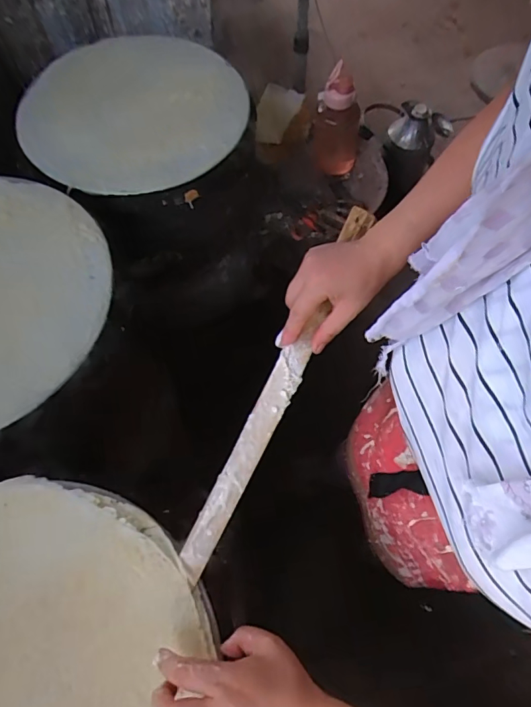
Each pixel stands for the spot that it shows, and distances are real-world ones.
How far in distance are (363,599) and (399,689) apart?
6.61 inches

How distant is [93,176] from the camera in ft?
2.141

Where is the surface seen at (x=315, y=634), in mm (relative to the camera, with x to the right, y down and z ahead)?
(107, 598, 948)

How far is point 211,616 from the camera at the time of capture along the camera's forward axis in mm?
407

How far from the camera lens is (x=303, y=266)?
0.429 meters

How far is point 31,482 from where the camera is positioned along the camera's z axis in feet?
1.430

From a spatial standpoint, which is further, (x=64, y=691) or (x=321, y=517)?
(x=321, y=517)

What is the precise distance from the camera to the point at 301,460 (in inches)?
46.86

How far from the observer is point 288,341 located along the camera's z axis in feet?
1.488

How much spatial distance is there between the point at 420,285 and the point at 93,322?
39.2cm

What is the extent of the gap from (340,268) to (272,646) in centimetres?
33.5

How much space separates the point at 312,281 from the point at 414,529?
0.933 ft

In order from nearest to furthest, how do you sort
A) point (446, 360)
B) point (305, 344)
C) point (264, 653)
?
1. point (446, 360)
2. point (264, 653)
3. point (305, 344)

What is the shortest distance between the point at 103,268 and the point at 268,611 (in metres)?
0.810

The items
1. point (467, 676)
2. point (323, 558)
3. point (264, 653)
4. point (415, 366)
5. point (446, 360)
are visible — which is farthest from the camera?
point (323, 558)

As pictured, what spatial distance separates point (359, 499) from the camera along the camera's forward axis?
0.741 meters

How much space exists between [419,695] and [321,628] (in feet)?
0.718

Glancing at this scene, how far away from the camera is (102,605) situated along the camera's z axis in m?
0.409

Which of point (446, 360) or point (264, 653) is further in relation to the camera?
point (264, 653)

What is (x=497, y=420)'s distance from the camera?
25.4 cm

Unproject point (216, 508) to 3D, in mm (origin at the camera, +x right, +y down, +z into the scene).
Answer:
(-47, 148, 425)

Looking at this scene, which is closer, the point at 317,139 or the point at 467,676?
the point at 467,676

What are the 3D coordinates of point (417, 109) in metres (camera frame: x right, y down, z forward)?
(0.451, -0.725, 1.305)
